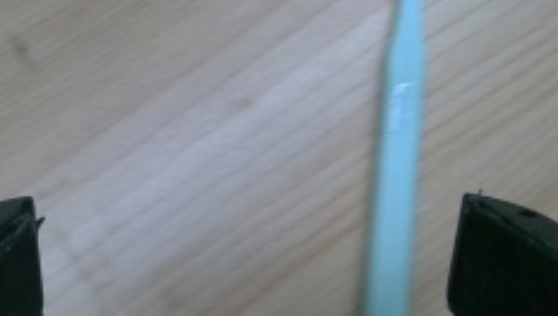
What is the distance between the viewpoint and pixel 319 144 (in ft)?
0.578

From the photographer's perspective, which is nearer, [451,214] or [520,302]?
[520,302]

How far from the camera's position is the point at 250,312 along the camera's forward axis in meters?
0.164

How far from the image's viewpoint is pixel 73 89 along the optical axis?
173 millimetres

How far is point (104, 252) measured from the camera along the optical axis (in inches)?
6.43

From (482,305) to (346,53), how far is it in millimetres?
107

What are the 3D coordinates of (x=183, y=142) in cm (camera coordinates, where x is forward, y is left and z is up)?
(17.3, 3.2, 0.5)

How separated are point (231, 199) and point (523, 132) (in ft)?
0.315

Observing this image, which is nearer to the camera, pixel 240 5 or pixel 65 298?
pixel 65 298

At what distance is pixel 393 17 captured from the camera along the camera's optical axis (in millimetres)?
187

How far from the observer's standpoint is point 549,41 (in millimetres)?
189

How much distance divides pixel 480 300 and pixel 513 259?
1.2 centimetres

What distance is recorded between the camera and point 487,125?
0.182 meters

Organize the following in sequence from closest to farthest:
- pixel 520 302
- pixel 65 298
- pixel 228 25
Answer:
pixel 520 302 → pixel 65 298 → pixel 228 25

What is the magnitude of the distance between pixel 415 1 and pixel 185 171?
0.096 metres

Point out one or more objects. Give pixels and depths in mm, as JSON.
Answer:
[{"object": "toothbrush", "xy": [393, 204], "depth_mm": 170}]

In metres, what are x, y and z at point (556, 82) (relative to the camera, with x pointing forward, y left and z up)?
(0.187, -0.088, 0.024)

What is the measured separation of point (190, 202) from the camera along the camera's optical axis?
0.554ft
